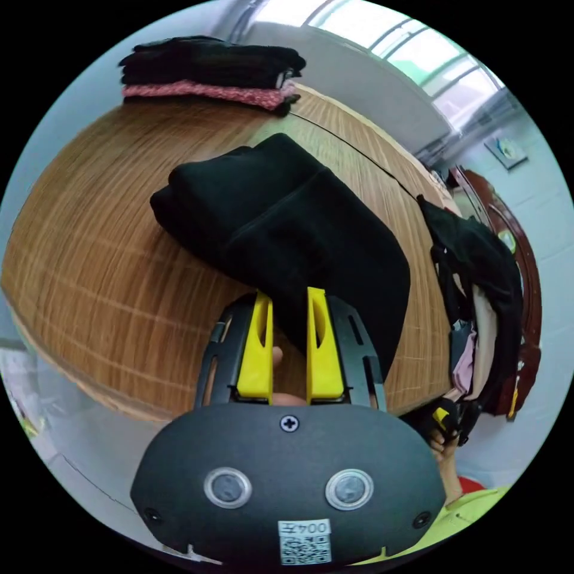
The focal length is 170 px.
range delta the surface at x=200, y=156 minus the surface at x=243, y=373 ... 133 millimetres
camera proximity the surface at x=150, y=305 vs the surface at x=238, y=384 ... the surface at x=238, y=384
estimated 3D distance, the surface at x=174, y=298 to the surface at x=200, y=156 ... 235 millimetres
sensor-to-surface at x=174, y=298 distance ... 152 millimetres
